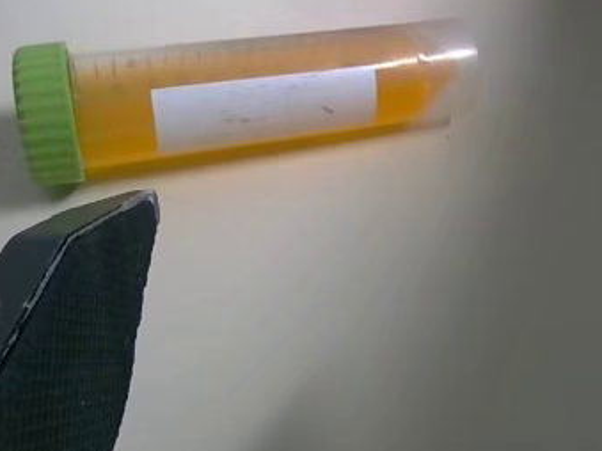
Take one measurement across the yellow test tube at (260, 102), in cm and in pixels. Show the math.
True span ≈ 11.4 cm
Edges: (18, 116), (470, 90)
Span in the image = √((470 − 18)² + (116 − 90)²) = 453 px
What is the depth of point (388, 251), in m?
0.168
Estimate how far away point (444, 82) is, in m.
0.188
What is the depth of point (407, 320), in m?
0.156
